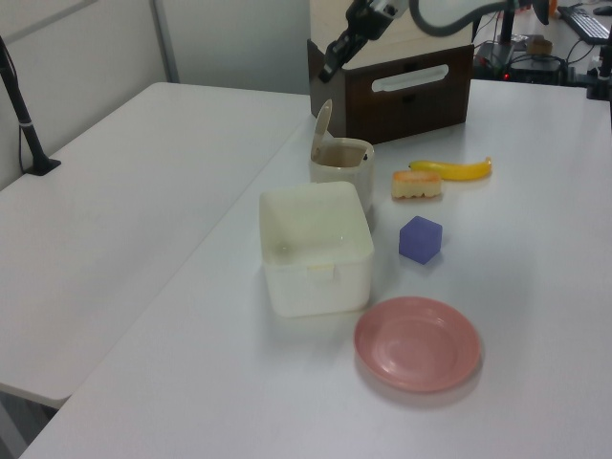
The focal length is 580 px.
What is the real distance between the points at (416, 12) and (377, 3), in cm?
11.7
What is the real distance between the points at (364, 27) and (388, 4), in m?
0.058
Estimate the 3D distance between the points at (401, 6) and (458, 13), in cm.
15.1
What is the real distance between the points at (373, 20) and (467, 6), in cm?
19.7
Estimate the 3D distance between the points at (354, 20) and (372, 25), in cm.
3.3
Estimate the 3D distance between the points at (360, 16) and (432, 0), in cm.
18.2
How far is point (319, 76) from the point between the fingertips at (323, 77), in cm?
1.4
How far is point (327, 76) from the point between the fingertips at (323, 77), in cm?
1.7
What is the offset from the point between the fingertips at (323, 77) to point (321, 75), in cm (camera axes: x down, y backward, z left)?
-0.1, 1.7, 0.4
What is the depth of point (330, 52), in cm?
102.5
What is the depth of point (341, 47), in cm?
101.9
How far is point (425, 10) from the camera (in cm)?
84.9
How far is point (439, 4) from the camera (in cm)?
83.5
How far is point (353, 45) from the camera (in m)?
1.041
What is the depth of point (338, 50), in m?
1.019
